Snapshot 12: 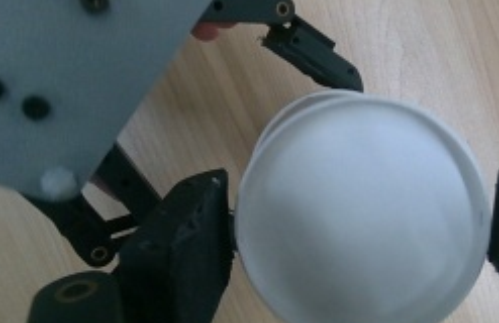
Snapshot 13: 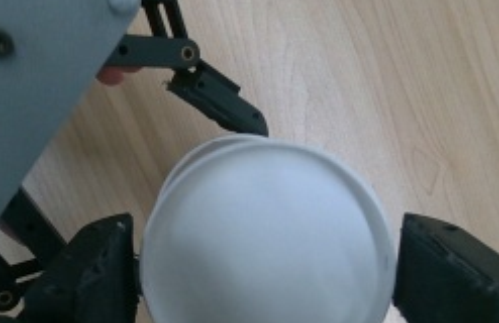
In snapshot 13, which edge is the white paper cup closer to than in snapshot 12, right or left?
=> left
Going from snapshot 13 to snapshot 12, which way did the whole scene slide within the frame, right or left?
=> right
